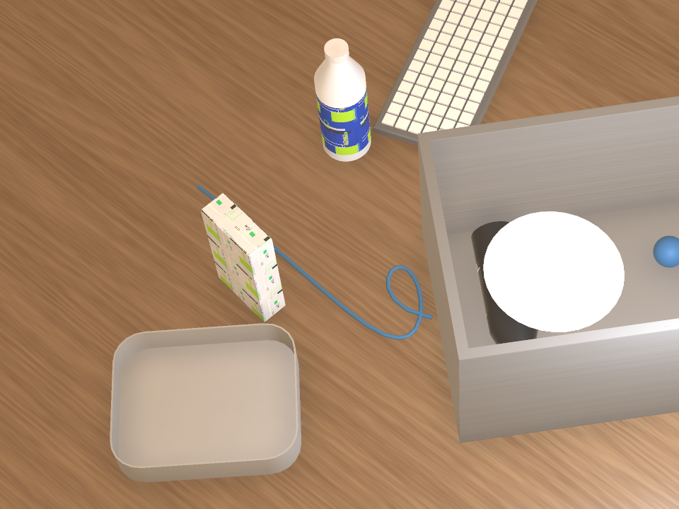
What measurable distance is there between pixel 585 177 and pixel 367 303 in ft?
1.029

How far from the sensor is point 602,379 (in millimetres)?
1791

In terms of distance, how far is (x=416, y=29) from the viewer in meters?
2.214

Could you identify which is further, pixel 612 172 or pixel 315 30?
pixel 315 30

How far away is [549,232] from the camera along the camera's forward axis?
6.409ft

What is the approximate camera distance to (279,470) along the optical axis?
6.184 ft

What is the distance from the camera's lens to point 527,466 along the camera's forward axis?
73.68 inches

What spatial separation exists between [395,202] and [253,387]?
317 millimetres

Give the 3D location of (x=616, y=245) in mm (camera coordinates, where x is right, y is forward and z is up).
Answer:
(351, 2012, 11)

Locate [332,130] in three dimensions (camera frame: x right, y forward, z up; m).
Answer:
(-0.010, 2.053, 0.161)

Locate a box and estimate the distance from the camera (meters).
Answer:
(243, 256), 1.872 meters

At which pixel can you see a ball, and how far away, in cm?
[667,251], 196.1 cm

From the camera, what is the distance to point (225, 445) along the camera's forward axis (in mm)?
1909

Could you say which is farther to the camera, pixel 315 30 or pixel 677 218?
pixel 315 30

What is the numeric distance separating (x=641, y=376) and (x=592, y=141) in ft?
0.962

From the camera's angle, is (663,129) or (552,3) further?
(552,3)

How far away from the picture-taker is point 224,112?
7.098 ft

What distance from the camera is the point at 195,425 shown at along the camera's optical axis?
192.5 centimetres

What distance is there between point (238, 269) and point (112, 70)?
0.440 meters
